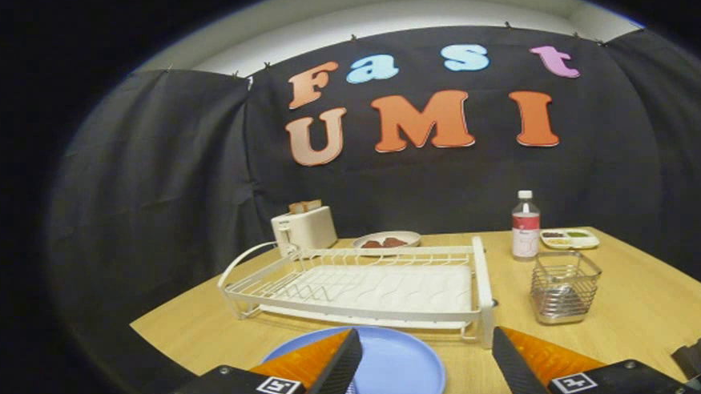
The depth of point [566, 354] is 2.5 inches.
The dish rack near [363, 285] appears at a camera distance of 18.8 inches.
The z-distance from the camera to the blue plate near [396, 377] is 8.1 inches.
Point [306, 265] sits 26.9 inches from the camera.
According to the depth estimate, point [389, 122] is 35.9 inches from the camera.
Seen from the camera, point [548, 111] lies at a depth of 26.2 inches.
